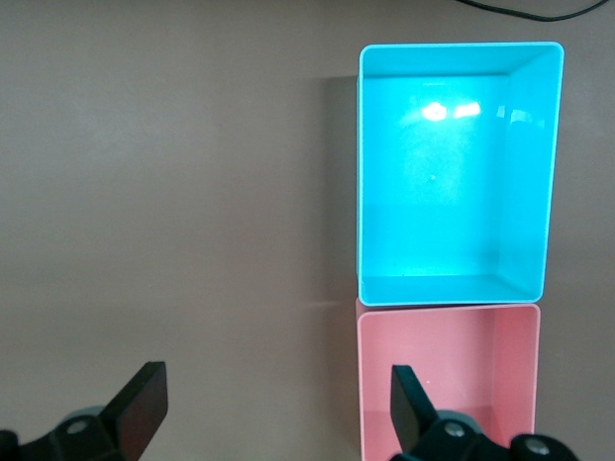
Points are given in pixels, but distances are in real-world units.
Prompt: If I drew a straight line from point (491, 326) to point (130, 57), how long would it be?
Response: ~68 cm

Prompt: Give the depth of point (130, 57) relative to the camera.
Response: Around 55 cm.

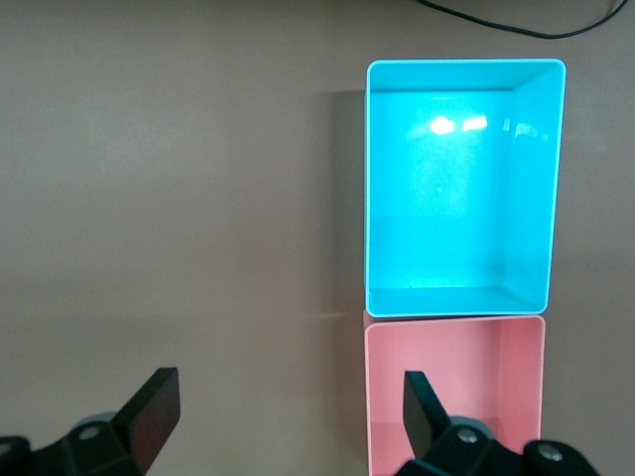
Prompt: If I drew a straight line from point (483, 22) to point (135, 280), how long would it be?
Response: ~65 cm

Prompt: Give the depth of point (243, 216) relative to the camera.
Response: Around 59 cm.

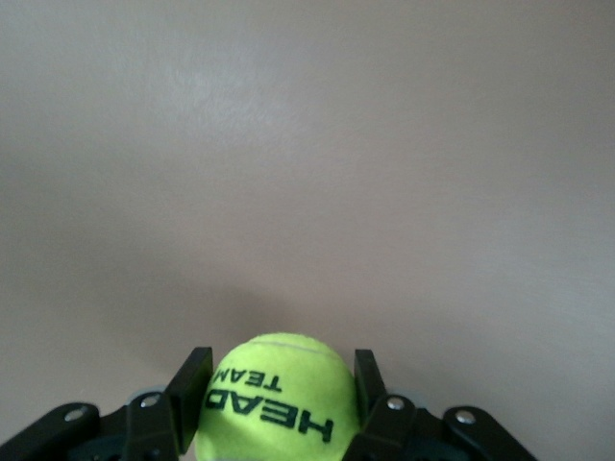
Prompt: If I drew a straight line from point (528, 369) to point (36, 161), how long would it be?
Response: ~30 cm

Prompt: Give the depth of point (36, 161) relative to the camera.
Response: Around 21 cm.

